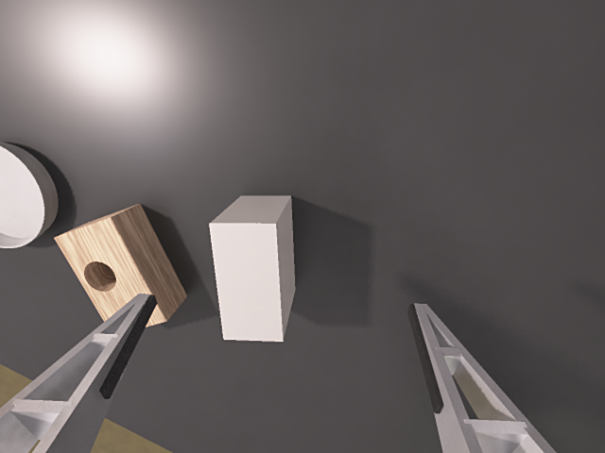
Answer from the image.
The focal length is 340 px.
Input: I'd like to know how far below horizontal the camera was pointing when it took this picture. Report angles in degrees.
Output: 70
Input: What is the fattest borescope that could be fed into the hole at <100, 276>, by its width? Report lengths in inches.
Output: 0.9
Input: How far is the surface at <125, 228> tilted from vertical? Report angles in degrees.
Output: 0
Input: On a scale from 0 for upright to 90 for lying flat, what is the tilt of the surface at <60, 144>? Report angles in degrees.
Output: 90
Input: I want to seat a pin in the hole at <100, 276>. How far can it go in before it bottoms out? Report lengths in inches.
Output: 0.8
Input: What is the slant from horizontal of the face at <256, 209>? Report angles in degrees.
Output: 90
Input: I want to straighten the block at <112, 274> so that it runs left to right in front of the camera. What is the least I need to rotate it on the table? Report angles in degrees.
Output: 70
